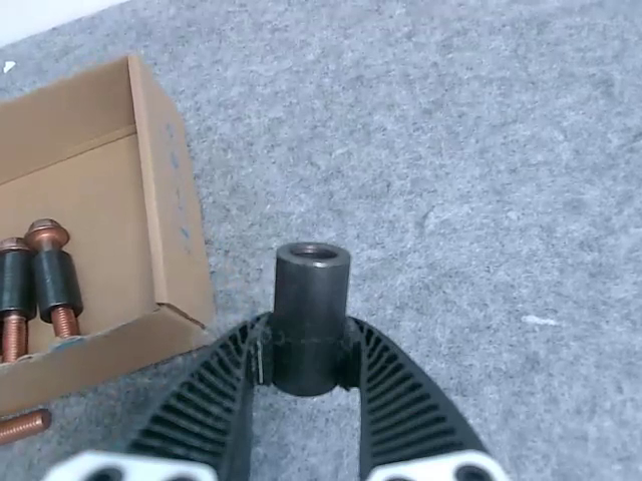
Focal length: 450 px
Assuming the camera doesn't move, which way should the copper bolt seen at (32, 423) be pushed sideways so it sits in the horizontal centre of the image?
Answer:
Right.
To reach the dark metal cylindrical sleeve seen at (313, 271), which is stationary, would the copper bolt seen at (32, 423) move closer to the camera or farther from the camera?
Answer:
Closer.
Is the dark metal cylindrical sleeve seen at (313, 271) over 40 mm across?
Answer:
No.
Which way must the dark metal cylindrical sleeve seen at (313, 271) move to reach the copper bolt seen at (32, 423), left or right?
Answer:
Left.
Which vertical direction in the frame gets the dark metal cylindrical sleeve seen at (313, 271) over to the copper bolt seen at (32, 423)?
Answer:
Down.
